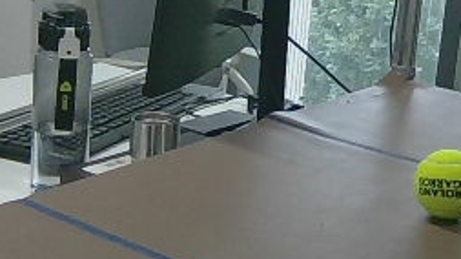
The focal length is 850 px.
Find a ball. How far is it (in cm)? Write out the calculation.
Location: (449, 179)
Edge pixels: (450, 150), (450, 219)
Apparent size = 219 - 150 = 69 px
Physical size ~ 6.6 cm
Depth = focal length * physical size / apparent size = 850 * 6.6 / 69 = 81.3 cm
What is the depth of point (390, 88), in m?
1.36
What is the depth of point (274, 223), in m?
0.78
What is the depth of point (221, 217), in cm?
77.6
